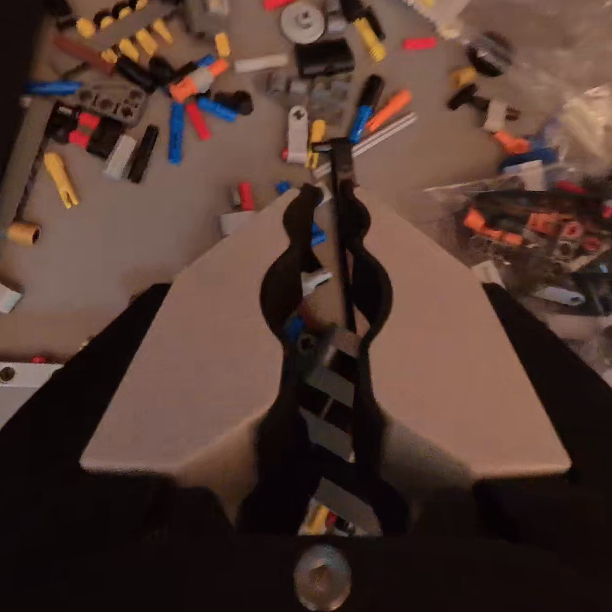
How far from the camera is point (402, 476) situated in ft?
0.249

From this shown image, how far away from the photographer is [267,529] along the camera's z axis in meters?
0.184

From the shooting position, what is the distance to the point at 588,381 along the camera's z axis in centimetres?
7.6

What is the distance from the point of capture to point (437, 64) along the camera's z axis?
0.702 feet

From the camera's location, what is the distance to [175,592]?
0.054m

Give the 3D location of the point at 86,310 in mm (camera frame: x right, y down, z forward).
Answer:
(-80, -1, 188)

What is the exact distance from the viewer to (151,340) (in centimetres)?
8.4

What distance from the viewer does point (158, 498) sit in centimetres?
6.6

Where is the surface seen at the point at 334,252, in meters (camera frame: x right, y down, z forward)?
(0.012, -0.024, 0.204)

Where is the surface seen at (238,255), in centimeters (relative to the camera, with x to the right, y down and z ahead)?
(-1.3, -1.1, 10.2)

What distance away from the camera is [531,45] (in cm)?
21.5

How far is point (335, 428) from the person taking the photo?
18.1 cm

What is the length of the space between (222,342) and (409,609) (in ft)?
0.151
